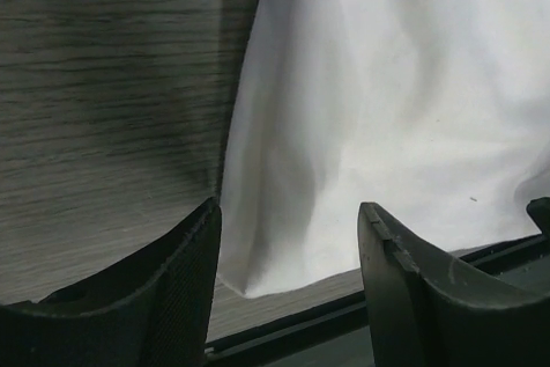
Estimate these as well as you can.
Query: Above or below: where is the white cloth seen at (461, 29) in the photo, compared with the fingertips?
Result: above
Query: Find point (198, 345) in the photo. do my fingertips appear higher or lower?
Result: higher
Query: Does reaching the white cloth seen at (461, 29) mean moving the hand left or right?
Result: right
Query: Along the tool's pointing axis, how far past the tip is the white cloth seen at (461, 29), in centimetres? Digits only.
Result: 3.6
